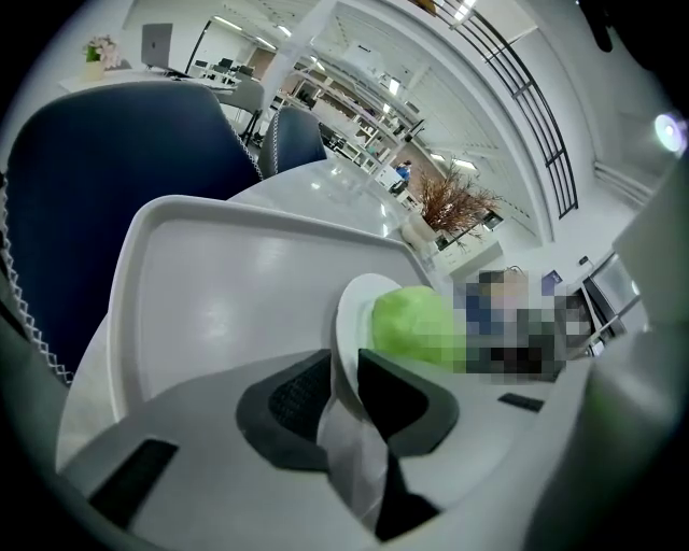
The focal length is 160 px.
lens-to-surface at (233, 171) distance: 0.264 metres
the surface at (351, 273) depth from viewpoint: 0.204 metres
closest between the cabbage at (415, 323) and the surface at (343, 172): The cabbage at (415, 323)
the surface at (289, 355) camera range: 0.112 metres
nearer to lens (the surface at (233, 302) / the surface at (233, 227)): The surface at (233, 302)
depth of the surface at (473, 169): 3.118 metres
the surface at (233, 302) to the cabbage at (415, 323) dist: 0.142 metres
